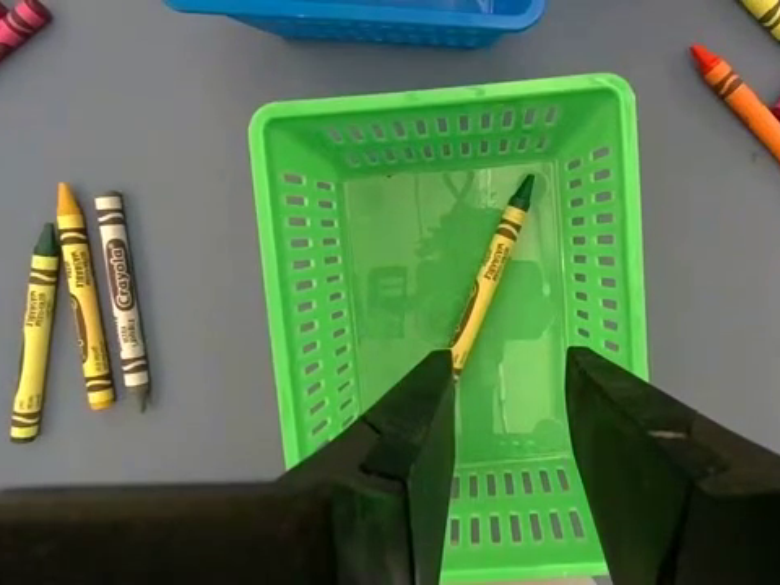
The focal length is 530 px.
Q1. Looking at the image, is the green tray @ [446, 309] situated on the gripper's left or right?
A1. Hmm, left.

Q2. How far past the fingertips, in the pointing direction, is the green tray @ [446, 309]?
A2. Something like 0.102m.

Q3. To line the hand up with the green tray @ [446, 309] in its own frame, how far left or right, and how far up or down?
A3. The gripper should go 0.016m left and 0.026m down.

